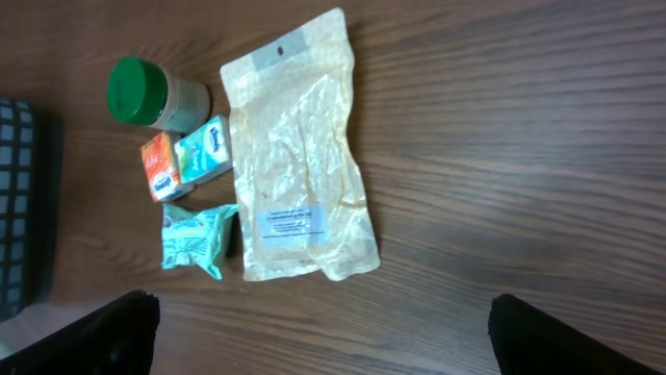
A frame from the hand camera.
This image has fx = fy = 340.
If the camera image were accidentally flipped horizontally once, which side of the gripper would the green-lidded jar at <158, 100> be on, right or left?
right
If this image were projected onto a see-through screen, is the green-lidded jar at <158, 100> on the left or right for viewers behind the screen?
right
